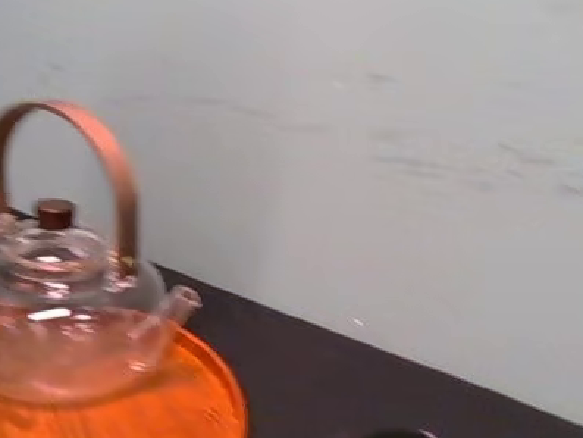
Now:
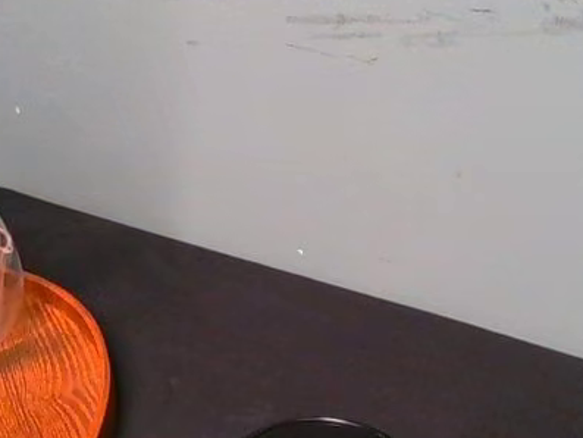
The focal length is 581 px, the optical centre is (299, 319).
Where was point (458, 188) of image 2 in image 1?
[489, 288]
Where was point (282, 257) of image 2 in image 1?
[344, 324]
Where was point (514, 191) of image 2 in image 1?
[529, 294]
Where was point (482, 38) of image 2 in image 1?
[515, 191]
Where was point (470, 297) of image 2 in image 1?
[490, 367]
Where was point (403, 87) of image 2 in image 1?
[455, 214]
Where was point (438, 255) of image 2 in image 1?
[469, 333]
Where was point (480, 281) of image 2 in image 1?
[499, 356]
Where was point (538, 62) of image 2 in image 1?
[552, 211]
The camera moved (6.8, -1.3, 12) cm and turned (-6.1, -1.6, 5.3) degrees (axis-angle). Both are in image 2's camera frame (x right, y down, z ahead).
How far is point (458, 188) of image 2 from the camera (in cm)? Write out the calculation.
In image 1: (489, 288)
Lens distortion: small
Without the rotation = (489, 288) rotated by (6.1, 1.6, -5.3) degrees = (503, 206)
Shift in x = 503 − 458 = 45 px
Pixels from centre = 503 − 299 = 204 px
Depth = (focal length × move right − pixels from centre × move ahead) ÷ shift = (581 × 6.8 − 204 × 12) ÷ 45 = (3950.8 − 2448) ÷ 45 = 1502.8 ÷ 45 = 33.4 cm
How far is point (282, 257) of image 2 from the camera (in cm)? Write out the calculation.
In image 1: (344, 324)
Lens distortion: small
Without the rotation = (344, 324) rotated by (6.1, 1.6, -5.3) degrees = (358, 257)
Shift in x = 358 − 282 = 76 px
Pixels from centre = 358 − 299 = 59 px
Depth = (focal length × move right − pixels from centre × move ahead) ÷ shift = (581 × 6.8 − 59 × 12) ÷ 76 = (3950.8 − 708) ÷ 76 = 3242.8 ÷ 76 = 42.7 cm
